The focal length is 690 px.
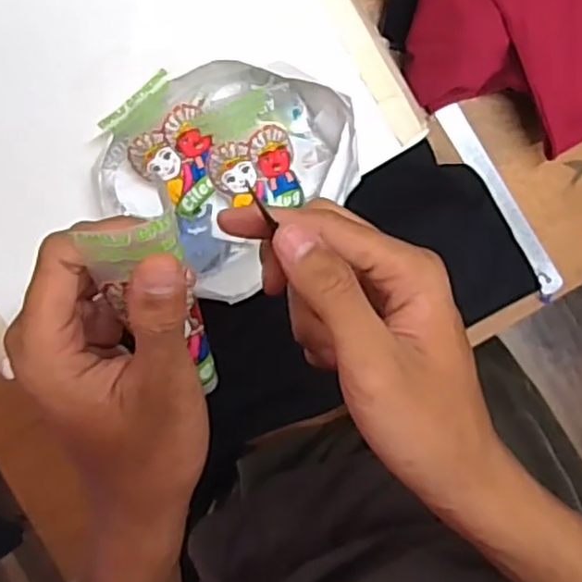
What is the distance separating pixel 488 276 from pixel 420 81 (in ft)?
0.72

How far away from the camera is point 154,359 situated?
10.09 inches

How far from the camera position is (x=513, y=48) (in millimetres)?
641

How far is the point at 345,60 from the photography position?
0.54 meters

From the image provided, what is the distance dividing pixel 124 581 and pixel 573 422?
58.35 inches

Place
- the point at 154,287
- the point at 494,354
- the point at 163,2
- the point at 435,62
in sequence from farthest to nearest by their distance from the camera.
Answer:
the point at 494,354
the point at 435,62
the point at 163,2
the point at 154,287

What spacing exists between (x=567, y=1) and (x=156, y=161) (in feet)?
1.41

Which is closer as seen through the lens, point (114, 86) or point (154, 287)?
point (154, 287)

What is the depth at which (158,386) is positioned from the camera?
26.2 cm

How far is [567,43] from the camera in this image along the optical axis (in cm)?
64.2

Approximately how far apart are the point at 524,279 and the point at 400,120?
279mm

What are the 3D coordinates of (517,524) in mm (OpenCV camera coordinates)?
(87, 88, 288)

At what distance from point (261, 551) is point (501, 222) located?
1.363 ft

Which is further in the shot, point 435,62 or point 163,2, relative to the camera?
point 435,62

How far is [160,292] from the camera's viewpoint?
24.0cm

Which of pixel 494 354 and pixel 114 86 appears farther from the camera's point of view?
pixel 494 354

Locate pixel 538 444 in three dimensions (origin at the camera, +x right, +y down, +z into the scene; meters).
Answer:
(0.229, 0.136, 0.679)

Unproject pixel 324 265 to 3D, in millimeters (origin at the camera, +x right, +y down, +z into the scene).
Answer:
(12, -11, 257)

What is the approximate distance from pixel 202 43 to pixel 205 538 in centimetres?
38.6

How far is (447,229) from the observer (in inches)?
28.84

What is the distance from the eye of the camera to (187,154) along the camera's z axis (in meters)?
0.50

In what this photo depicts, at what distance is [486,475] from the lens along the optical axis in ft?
0.93

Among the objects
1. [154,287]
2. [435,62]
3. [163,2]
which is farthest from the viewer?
[435,62]
